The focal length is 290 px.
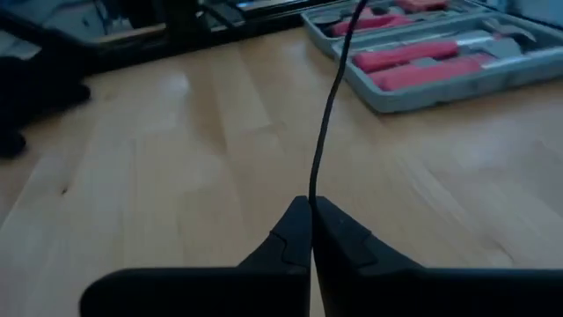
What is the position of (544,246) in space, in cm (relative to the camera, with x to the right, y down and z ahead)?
(13.8, 4.6, 15.0)

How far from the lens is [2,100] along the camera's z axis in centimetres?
30.5

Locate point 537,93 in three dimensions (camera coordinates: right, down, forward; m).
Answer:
(0.220, -0.057, 0.247)

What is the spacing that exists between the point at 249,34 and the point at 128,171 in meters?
0.28

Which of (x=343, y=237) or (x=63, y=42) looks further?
(x=63, y=42)

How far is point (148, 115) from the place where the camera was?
0.987 feet

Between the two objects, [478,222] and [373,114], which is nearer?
[478,222]

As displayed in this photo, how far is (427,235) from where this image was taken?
163 mm

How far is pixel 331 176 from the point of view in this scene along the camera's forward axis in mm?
206

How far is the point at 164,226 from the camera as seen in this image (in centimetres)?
19.1

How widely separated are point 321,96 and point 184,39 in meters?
0.24

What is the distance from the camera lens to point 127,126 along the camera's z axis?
0.955ft

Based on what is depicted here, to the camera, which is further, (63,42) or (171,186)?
(63,42)

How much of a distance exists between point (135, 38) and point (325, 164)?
388 mm

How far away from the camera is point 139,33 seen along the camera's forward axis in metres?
0.45

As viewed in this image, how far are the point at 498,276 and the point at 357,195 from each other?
15.8 centimetres

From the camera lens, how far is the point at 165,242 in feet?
0.60
